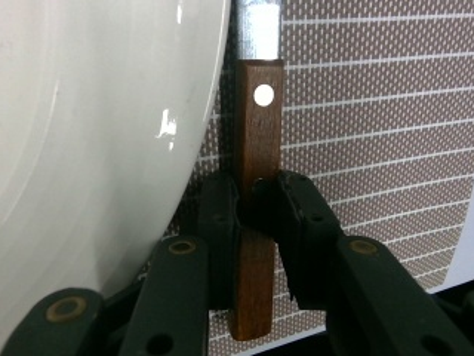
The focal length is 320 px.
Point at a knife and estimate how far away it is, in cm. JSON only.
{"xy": [259, 63], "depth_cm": 7.9}
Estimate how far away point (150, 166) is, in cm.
6.1
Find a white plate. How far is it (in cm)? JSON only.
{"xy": [65, 85], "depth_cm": 5.7}
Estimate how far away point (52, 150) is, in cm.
6.0
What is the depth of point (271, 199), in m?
0.090
